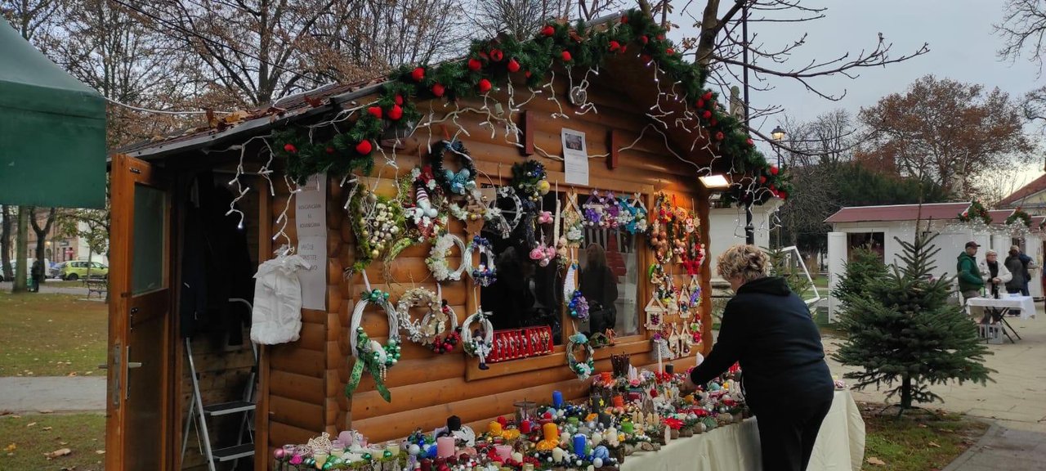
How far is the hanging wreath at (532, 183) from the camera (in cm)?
488.7
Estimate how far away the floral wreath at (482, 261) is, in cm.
457.0
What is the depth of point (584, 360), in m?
5.227
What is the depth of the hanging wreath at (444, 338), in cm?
431.2
